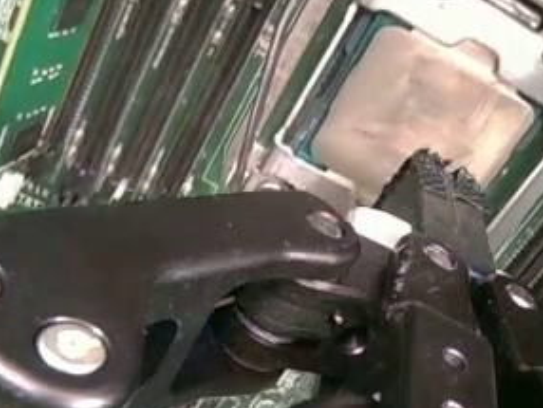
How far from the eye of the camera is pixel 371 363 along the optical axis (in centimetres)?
9.8

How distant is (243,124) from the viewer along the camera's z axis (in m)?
0.191

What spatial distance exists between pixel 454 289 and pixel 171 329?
4.4 cm

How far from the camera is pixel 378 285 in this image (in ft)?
0.375

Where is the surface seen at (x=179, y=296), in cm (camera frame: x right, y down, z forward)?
(-1.1, 1.1, 9.1)

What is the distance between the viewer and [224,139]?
19.4 cm

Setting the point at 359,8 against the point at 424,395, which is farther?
the point at 359,8

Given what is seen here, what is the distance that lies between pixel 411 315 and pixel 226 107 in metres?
0.105

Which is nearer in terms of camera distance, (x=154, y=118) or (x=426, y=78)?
(x=426, y=78)

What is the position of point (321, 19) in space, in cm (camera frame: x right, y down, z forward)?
(1.2, -4.2, 17.5)

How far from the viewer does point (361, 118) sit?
0.179 m

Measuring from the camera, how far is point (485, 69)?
0.169m

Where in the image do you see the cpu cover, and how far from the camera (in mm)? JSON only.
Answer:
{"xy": [524, 10], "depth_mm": 164}

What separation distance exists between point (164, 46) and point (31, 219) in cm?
10.4

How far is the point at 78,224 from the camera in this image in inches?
3.49

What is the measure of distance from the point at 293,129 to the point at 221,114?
1.8 cm

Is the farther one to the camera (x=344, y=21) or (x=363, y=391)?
(x=344, y=21)

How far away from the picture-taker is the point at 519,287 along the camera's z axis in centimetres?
12.6
